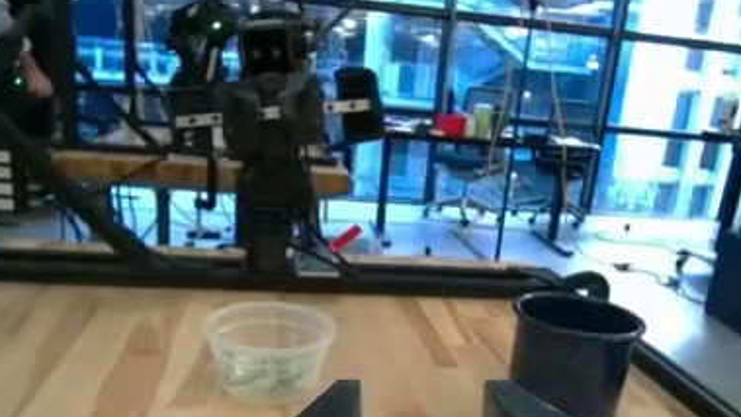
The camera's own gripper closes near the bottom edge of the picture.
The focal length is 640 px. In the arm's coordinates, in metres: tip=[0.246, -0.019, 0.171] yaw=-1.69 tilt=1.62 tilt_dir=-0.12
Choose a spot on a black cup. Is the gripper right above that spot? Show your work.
Black cup: at (577, 337)
Where the gripper would land: below the image
Error right in the image ≈ 0.138 m
Error up in the image ≈ 0.329 m
Image right, in the arm's axes = (cos(yaw), sin(yaw)) = (cos(-1.69), sin(-1.69)) = (-0.119, -0.993)
Image up, in the arm's axes = (-sin(yaw), cos(yaw)) = (0.993, -0.119)
Move = error right × image right + error up × image up = 0.138 × (-0.119, -0.993) + 0.329 × (0.993, -0.119) = (0.310, -0.176) m
Target = tip + move = (0.246, -0.019) + (0.310, -0.176) = (0.556, -0.195) m
Length of the move = √(0.310² + (-0.176)²) = 0.356 m
Lined up (within 0.02 m)? 0.356 ≥ 0.02, so no
